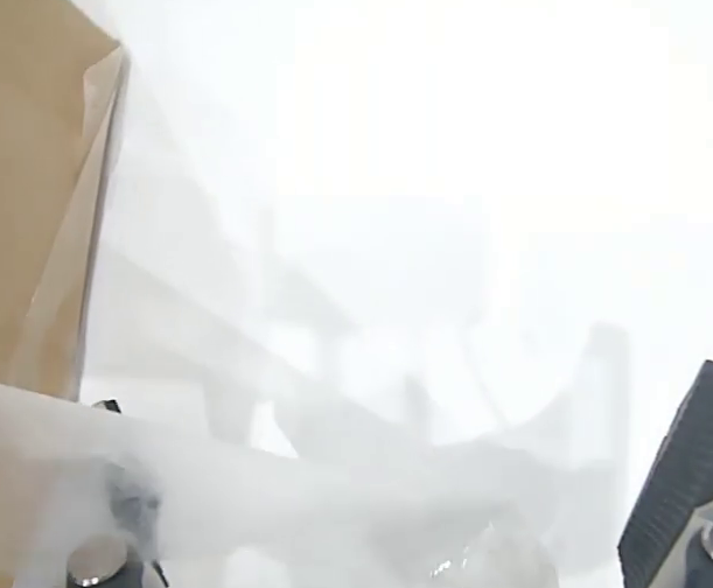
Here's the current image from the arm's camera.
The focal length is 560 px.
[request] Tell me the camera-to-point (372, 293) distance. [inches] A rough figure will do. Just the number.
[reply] 7
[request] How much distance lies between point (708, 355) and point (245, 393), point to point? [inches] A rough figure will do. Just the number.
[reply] 5
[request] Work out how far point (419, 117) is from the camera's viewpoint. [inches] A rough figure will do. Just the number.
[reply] 7
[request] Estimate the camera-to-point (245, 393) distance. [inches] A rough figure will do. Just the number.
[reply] 7
